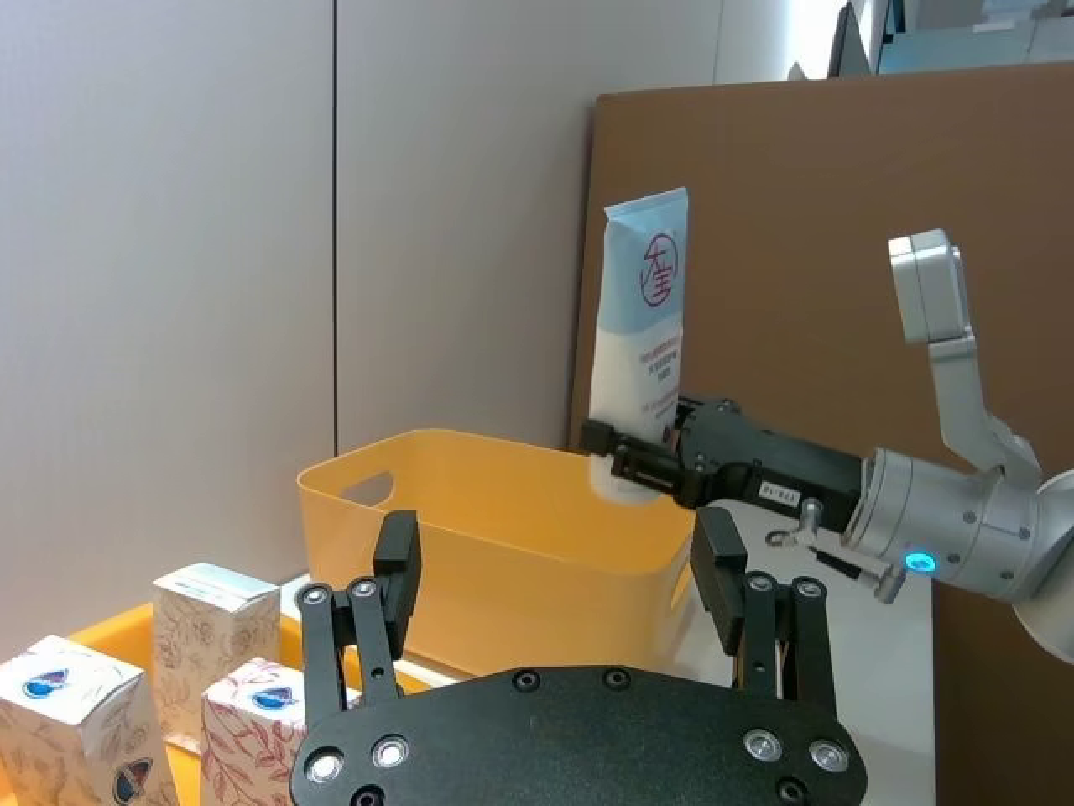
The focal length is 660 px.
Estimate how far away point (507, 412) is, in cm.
85.2
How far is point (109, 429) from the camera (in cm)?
42.5
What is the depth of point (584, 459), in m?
0.61
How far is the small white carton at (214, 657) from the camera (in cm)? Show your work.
Physical size ≈ 6.9 cm
Edge pixels: (153, 657), (276, 657)
Apparent size = 276 - 153 = 123 px
Depth = focal length × physical size / apparent size = 660 × 6.9 / 123 = 37.0 cm
